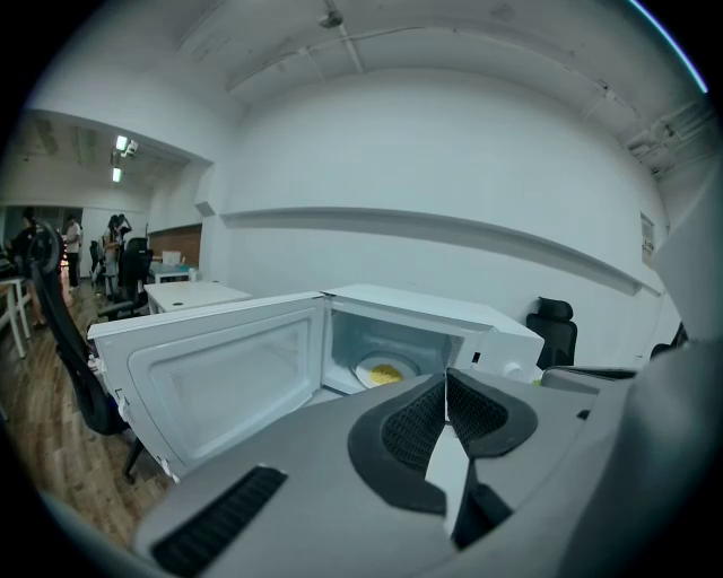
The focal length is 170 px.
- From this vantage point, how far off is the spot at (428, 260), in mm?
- 1249 millimetres.
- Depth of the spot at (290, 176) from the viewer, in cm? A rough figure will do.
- 134 centimetres.
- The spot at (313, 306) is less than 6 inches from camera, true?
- No.
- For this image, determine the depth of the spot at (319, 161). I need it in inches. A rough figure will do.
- 49 inches.
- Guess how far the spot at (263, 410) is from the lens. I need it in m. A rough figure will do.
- 0.25 metres.
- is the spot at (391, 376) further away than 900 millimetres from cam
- No.
